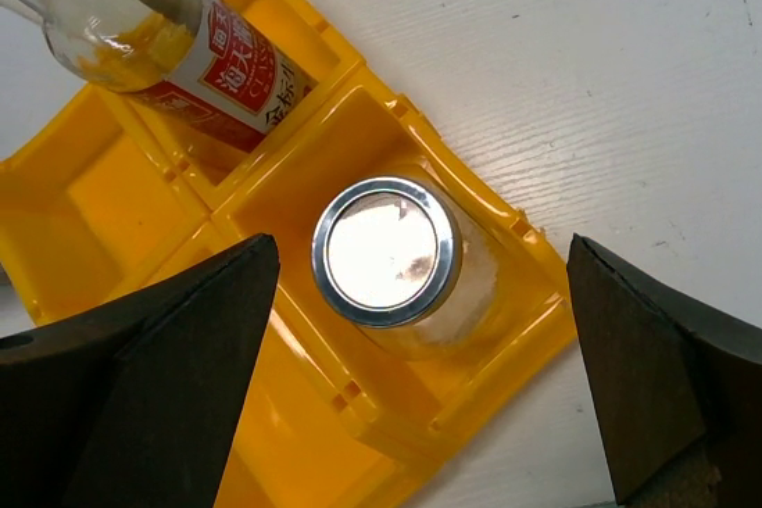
Find the real distance, not the image one, between the silver-lidded jar at 403,263 and the yellow tray at 118,195. I need it in millimetres. Number only. -> 281
teleop here, will the silver-lidded jar at 403,263 fit between the pads at 100 mm open? (Y/N) -> Y
Tell me: the silver-lidded jar at 403,263 or the yellow tray at 118,195, which is nearer the camera? -> silver-lidded jar
